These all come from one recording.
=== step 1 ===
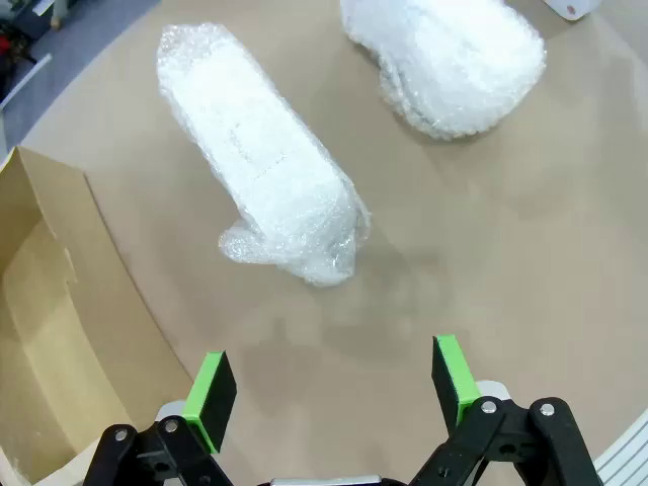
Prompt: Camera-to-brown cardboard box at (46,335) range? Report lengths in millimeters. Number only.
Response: 283

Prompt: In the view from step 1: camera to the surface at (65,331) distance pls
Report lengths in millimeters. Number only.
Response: 279

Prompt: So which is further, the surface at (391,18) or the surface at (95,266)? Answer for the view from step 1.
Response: surface at (95,266)

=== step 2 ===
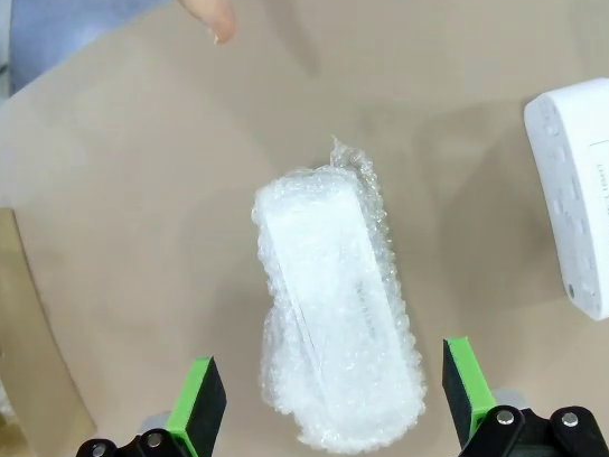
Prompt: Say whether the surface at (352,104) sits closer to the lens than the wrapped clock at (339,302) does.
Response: no

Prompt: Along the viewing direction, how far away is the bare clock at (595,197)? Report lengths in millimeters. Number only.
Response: 173

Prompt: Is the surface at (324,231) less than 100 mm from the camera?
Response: no

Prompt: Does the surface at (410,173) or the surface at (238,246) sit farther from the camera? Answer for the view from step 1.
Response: surface at (410,173)

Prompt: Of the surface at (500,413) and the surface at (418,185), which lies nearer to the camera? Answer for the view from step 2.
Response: surface at (500,413)

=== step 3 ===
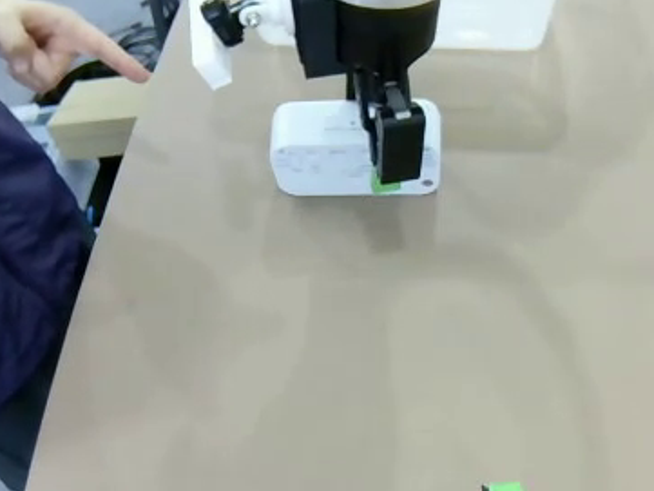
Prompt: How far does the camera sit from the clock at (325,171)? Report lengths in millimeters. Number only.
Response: 537

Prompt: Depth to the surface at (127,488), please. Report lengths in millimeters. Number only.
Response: 447

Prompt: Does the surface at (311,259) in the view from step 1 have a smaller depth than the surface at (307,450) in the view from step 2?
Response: yes

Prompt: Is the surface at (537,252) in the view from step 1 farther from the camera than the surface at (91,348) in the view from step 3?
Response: no

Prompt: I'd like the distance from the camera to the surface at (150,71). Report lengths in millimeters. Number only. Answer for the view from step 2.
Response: 294

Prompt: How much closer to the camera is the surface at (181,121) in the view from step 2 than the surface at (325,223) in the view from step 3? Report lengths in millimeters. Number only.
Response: 260

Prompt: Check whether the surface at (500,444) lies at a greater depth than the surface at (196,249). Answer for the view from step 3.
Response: no

